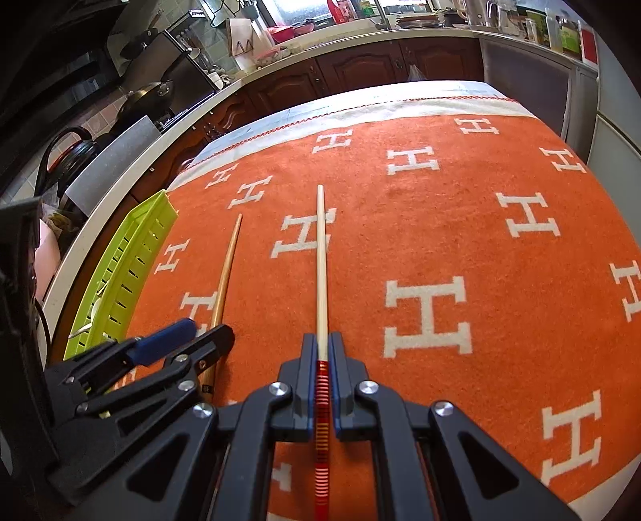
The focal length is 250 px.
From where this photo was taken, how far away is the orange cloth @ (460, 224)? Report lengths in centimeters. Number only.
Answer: 14.3
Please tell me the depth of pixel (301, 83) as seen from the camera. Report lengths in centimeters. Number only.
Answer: 84.0
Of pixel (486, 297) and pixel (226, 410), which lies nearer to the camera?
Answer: pixel (226, 410)
